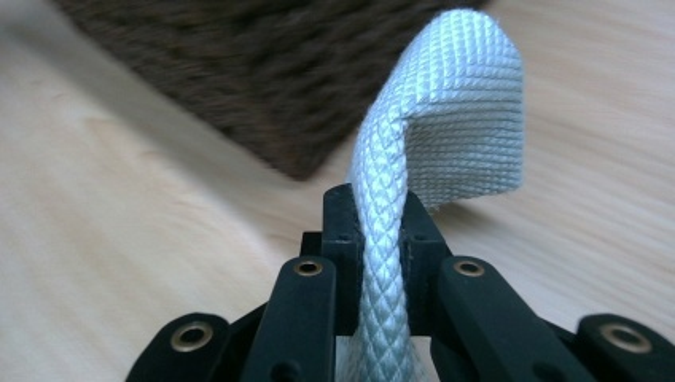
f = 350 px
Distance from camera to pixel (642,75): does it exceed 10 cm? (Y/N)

Y

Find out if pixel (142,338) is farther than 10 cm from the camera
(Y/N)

Y

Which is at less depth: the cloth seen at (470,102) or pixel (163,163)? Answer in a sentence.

Comparing how far the cloth seen at (470,102) and pixel (163,163) are from the camera, the nearer is the cloth seen at (470,102).

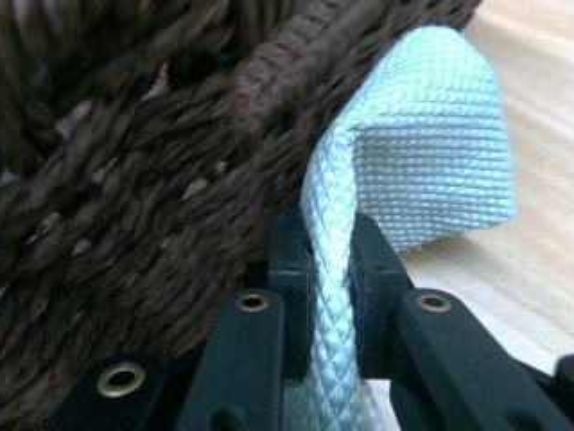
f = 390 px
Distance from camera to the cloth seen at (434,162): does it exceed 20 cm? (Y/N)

N

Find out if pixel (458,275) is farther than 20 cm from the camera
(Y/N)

N

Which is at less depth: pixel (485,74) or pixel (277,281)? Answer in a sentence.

Comparing how far pixel (485,74) and pixel (277,281) are from the camera, the nearer is pixel (277,281).

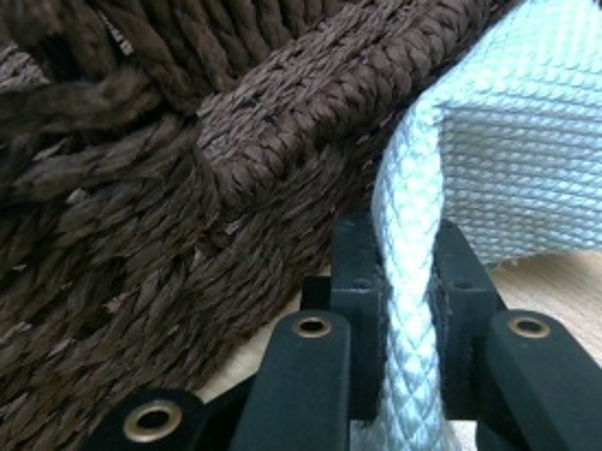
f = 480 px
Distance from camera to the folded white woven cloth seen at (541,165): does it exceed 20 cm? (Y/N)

N

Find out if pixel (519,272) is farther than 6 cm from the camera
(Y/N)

Y

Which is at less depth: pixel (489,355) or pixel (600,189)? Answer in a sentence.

Comparing how far pixel (489,355) and pixel (600,189) are from the camera, the nearer is pixel (489,355).

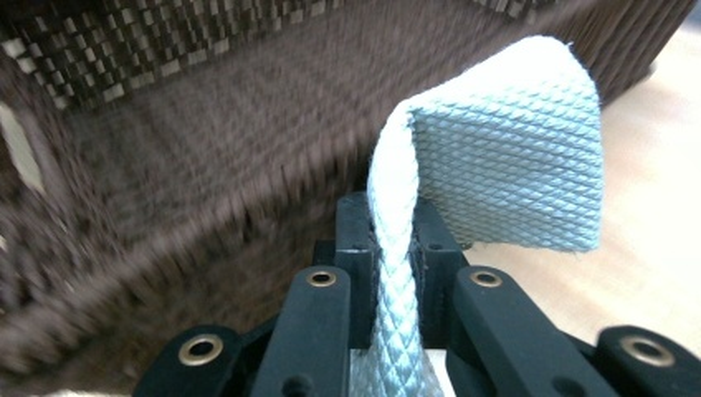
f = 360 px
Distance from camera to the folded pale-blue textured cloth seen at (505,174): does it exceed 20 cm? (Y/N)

N

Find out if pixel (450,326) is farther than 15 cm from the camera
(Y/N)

N

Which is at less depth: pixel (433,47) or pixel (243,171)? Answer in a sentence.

Comparing how far pixel (433,47) and pixel (243,171) are from the camera, the nearer is pixel (243,171).

